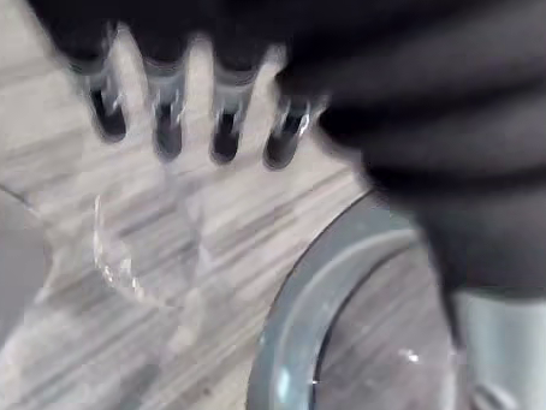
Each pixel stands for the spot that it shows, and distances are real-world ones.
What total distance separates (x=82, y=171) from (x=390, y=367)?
0.476 metres

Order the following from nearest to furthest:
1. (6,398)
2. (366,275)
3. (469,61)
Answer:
1. (469,61)
2. (366,275)
3. (6,398)

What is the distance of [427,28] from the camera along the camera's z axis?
65 mm

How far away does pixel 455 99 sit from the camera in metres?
0.073

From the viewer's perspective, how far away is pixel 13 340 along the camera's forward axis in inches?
17.99

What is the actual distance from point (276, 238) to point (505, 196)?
612mm

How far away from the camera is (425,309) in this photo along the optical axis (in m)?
0.258

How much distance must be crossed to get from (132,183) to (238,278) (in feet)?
0.802

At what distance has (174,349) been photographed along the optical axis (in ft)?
1.868

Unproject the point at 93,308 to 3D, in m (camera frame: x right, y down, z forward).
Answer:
(-0.261, 0.150, 0.512)

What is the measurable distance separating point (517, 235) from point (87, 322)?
0.547 meters

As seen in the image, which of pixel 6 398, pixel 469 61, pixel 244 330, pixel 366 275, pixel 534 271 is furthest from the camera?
pixel 244 330

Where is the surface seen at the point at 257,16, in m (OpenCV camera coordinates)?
(-0.003, -0.040, 0.077)

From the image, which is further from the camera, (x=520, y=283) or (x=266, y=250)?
(x=266, y=250)

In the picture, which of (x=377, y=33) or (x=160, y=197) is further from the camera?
(x=160, y=197)

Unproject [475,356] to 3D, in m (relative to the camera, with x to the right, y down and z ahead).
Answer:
(0.082, 0.062, 0.156)

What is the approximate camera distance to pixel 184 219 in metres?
0.599

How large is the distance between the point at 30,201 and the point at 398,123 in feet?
1.772

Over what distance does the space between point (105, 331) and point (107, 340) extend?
0.048 feet

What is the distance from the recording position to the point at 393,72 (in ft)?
0.239

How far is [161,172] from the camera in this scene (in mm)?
584

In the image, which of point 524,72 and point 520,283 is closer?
point 524,72

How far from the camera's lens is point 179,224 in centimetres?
59.3
